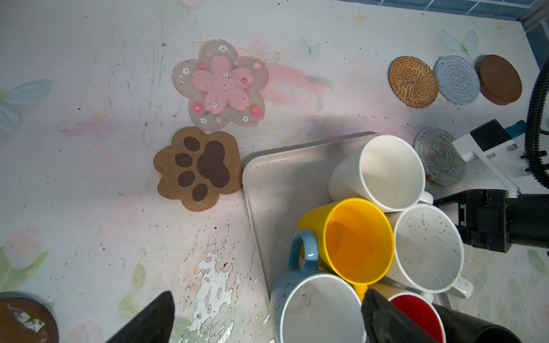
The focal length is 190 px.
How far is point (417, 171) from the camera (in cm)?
23.1
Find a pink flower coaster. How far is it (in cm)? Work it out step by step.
Position in the image: (222, 81)
Edge pixels: (204, 44), (244, 125)
Apparent size = sqrt((244 - 204)^2 + (125 - 44)^2) = 90 px
True size ≈ 14.8 cm
Distance from the camera = focal length * true size / apparent size = 190 * 14.8 / 90 = 31.2 cm
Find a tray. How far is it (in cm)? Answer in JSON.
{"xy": [284, 177], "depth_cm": 30.2}
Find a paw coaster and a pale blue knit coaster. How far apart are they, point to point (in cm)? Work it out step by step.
Paw coaster: pixel (199, 166), depth ≈ 28.3 cm
Pale blue knit coaster: pixel (454, 70), depth ≈ 41.5 cm
Offset in the image plane ≈ 54.3 cm
Depth offset = 41.5 - 28.3 = 13.2 cm
Distance = sqrt(offset in the image plane^2 + depth offset^2) = sqrt(54.3^2 + 13.2^2) = 55.9 cm
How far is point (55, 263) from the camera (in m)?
0.233
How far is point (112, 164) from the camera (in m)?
0.264
